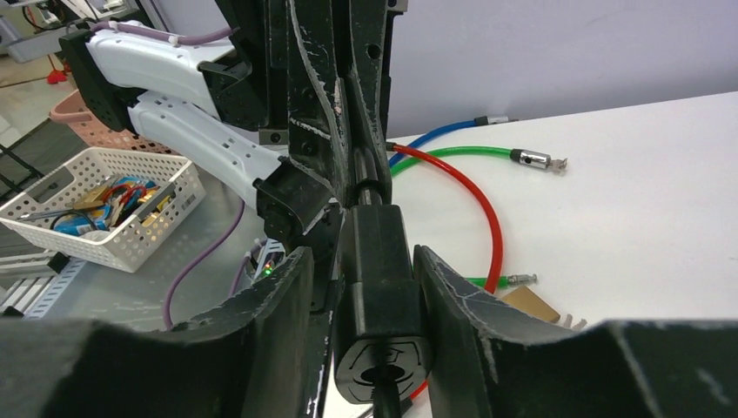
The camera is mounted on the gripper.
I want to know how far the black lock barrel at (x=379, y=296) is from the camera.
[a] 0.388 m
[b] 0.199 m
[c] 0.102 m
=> c
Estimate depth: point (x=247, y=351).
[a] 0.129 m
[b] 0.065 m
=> b
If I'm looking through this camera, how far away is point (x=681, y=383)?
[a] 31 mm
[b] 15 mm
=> a
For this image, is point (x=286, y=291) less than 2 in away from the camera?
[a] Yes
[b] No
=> b
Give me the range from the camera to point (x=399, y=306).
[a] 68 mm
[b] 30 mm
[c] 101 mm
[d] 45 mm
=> c
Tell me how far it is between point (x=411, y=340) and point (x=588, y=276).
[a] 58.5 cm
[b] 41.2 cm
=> b
